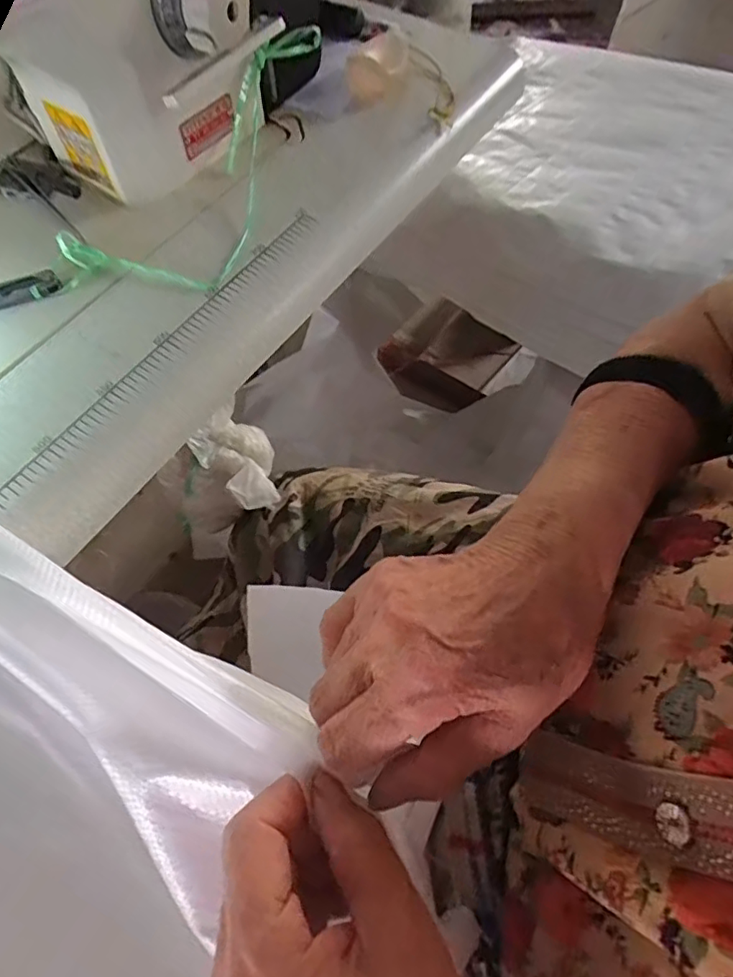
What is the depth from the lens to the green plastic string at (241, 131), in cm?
42.7
